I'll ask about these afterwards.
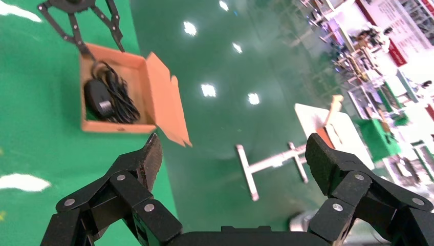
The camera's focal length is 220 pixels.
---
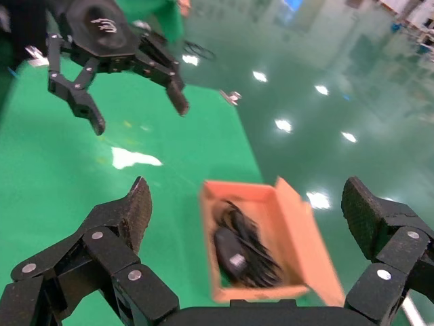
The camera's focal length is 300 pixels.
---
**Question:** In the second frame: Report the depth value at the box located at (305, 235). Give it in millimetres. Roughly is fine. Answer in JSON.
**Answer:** {"value_mm": 686}

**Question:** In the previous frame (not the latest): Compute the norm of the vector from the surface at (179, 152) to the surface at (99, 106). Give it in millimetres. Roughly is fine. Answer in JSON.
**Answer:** {"value_mm": 271}

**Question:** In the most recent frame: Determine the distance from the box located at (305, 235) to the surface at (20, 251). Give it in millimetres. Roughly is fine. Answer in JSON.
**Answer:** {"value_mm": 561}

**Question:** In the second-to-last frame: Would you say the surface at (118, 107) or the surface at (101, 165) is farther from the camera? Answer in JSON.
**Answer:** {"value": "surface at (118, 107)"}

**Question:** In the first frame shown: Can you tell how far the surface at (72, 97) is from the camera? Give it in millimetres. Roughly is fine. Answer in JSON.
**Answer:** {"value_mm": 551}

